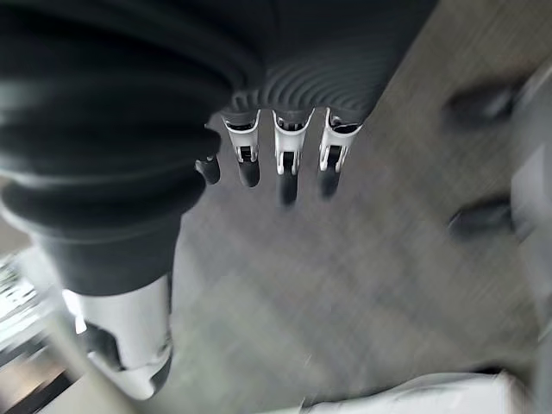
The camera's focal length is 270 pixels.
Input: Does the point at column 423, row 337 lie beyond 40 cm of the camera?
Output: Yes
Input: how far between the point at column 173, row 101 and the point at column 386, row 110
[centimeters] Tell me briefly.
Output: Around 60.2 cm, point to point.
Input: How far is the point at column 460, row 297 from me, looking through this camera in centimeters? Answer in a sentence.
Output: The point at column 460, row 297 sits about 62.6 cm away.
Input: Estimate how far from the lens the point at column 194, row 149 is. [centimeters] Tell me briefly.
Output: Somewhere near 6.4 cm.
